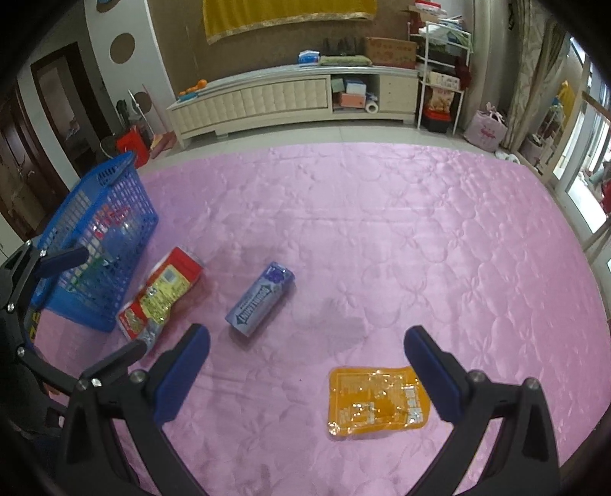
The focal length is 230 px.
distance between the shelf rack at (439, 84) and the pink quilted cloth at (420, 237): 1.389 m
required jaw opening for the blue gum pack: 0.030 m
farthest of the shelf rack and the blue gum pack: the shelf rack
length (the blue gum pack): 0.076 m
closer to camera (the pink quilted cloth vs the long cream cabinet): the pink quilted cloth
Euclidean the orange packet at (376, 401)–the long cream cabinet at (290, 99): 1.499 m
